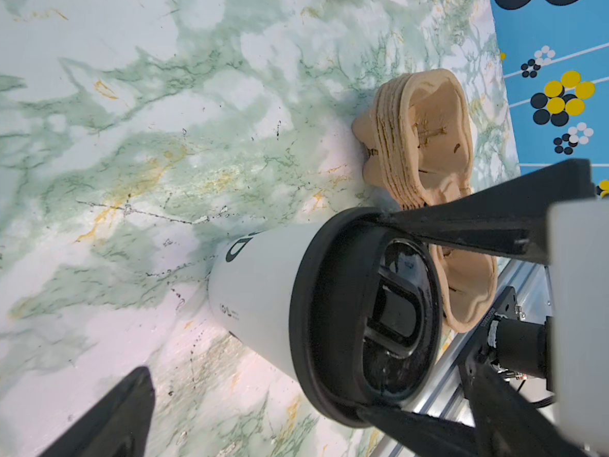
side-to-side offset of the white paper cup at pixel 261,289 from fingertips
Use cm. 2.1 left
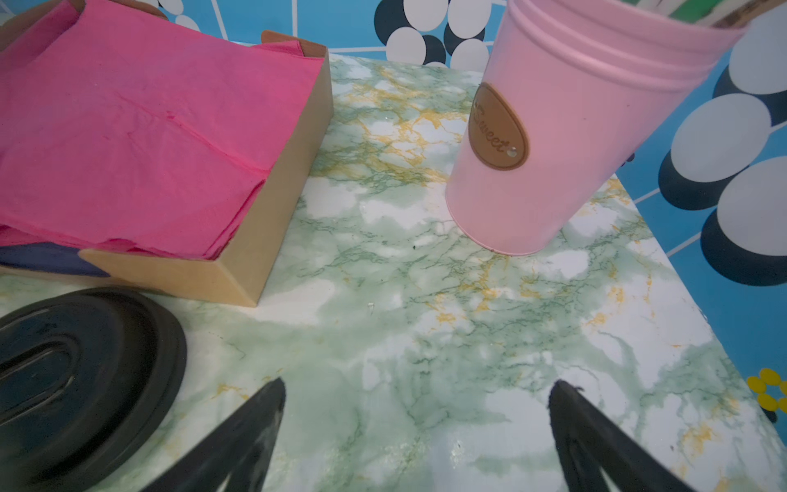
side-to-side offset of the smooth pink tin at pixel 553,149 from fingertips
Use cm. 8.2 right
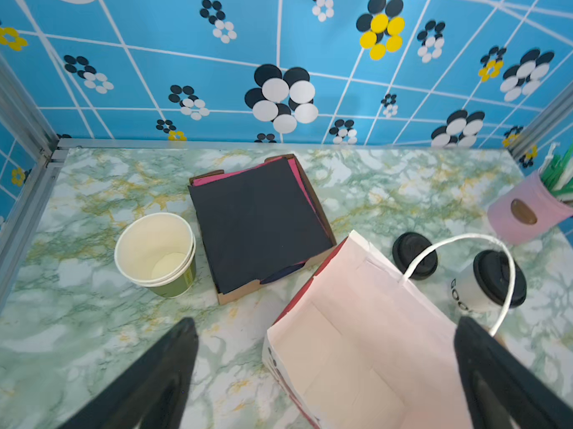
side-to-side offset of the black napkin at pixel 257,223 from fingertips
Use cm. 11.1 left
